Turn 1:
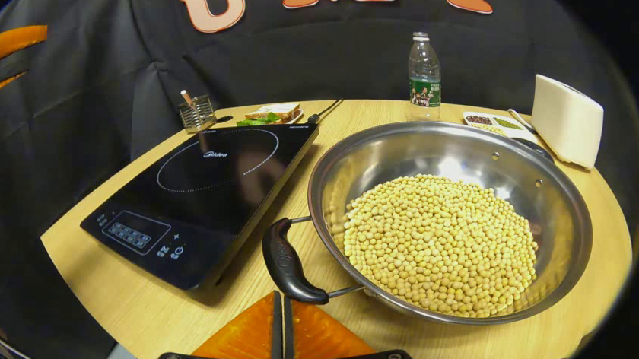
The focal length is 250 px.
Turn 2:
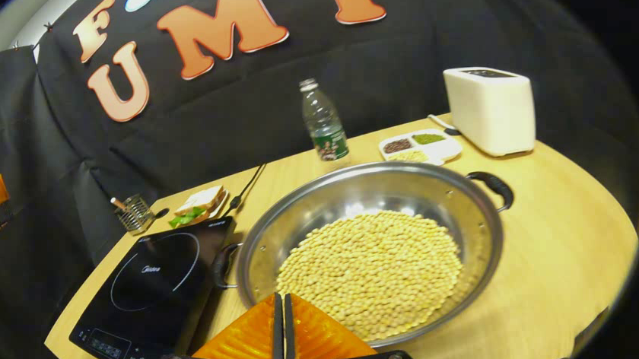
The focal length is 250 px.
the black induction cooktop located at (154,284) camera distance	24.4 cm
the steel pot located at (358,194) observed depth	33.1 cm
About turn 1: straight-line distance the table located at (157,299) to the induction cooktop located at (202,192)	14.2 cm
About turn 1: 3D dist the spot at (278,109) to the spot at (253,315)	48.7 cm
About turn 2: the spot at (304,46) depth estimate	59.0 cm
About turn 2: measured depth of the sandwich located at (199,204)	47.2 cm
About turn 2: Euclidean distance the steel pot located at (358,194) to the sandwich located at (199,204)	34.1 cm
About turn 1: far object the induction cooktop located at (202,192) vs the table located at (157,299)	The induction cooktop
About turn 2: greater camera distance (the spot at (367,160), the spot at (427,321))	The spot at (367,160)
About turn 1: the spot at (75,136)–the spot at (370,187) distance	107.9 cm
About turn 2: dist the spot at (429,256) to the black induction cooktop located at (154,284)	34.5 cm
